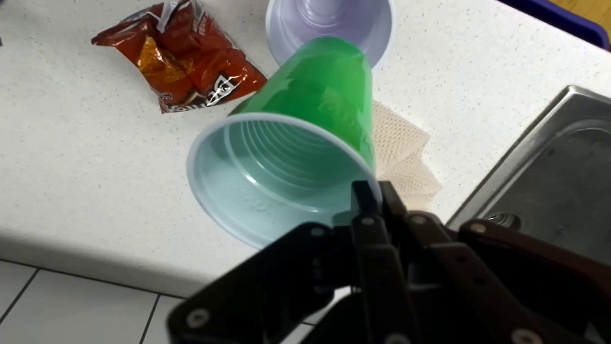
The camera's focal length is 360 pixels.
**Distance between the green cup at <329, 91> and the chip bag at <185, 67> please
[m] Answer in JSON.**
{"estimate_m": 0.232}

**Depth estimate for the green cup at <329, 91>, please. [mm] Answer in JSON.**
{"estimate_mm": 159}

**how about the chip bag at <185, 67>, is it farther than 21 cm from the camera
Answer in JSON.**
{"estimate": true}

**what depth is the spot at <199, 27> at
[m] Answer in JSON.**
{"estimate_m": 0.344}

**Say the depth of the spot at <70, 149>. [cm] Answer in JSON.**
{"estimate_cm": 49.1}

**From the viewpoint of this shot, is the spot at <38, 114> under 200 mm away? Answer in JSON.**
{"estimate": false}

